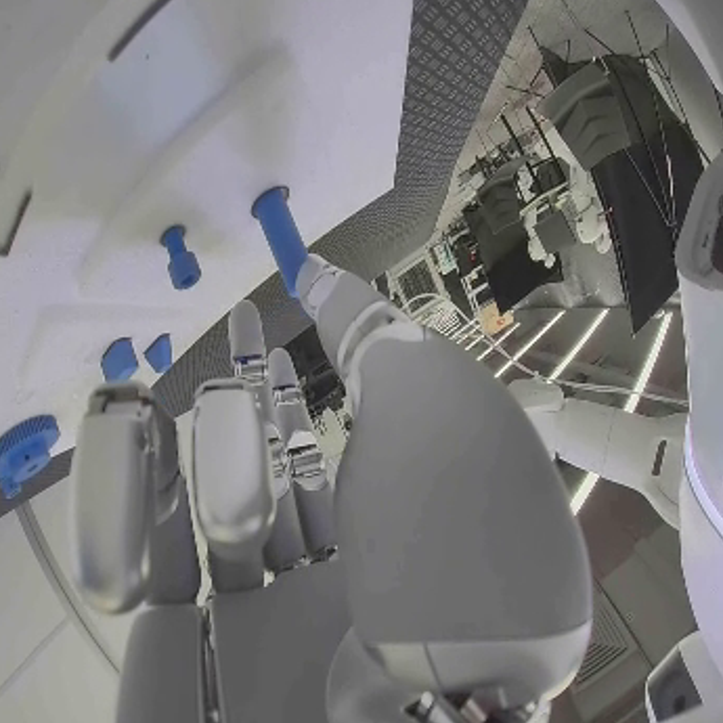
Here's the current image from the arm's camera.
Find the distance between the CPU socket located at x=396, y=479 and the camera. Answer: No CPU socket in view, so I can't say.
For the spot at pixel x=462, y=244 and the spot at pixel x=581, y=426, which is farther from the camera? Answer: The spot at pixel x=462, y=244.
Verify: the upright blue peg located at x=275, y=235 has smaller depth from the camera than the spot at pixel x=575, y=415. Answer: Yes.
